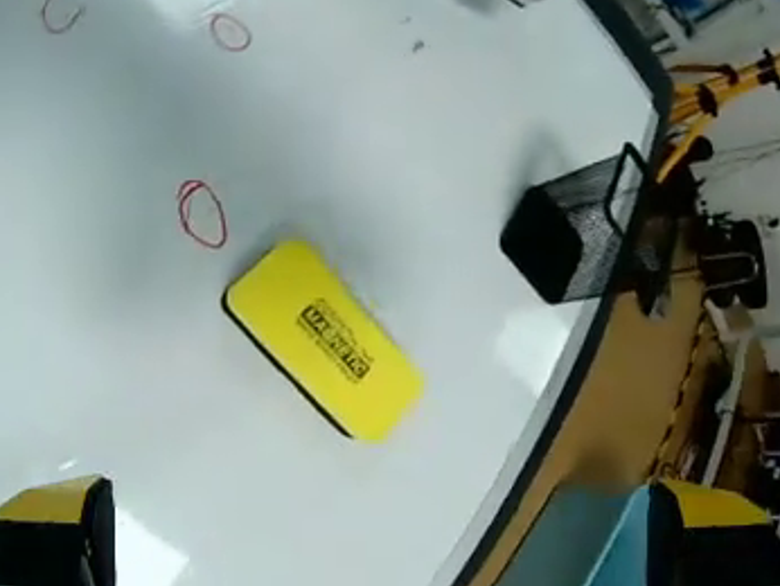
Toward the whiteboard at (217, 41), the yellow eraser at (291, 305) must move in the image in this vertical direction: up.
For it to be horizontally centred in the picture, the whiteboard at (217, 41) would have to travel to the right.
